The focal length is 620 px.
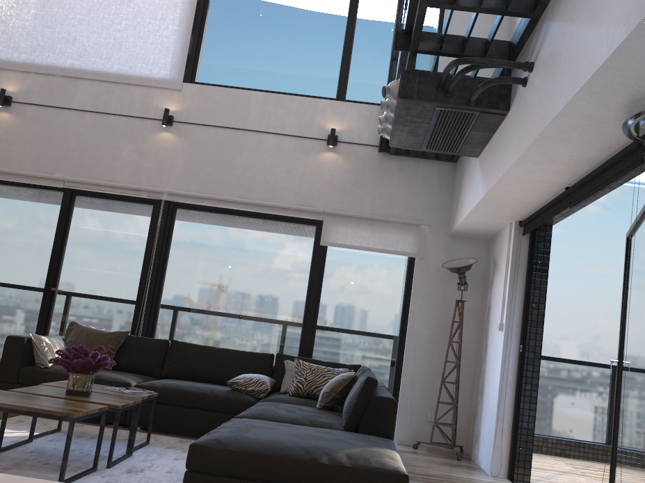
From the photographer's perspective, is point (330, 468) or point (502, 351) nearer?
point (330, 468)

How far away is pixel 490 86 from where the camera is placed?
3.97 m

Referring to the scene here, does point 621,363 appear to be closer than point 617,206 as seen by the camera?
Yes

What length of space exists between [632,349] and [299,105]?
388cm

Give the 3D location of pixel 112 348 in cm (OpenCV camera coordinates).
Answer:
(-184, 94, 541)

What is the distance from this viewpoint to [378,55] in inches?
255

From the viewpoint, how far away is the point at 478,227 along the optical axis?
552 centimetres

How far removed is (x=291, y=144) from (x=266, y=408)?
121 inches

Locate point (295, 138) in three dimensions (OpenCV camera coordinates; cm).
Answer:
(-27, -105, 631)

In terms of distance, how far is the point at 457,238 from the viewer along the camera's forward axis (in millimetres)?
6066

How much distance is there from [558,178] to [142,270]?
4.13 metres

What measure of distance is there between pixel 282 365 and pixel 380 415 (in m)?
1.90

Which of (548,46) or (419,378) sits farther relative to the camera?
(419,378)

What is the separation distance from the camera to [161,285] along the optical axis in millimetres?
6194

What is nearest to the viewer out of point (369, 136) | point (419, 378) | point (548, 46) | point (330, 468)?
point (330, 468)

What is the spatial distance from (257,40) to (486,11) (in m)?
3.61

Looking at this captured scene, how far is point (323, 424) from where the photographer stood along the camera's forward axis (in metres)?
3.78

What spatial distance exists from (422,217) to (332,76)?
176cm

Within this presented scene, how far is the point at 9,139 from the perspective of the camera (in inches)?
254

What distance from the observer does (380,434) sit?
12.1 feet

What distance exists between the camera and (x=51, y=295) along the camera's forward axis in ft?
20.4

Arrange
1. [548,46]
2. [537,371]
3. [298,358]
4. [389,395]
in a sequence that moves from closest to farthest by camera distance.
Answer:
[548,46] → [389,395] → [537,371] → [298,358]

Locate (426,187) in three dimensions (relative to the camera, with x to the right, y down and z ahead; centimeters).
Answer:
(104, -54, 617)
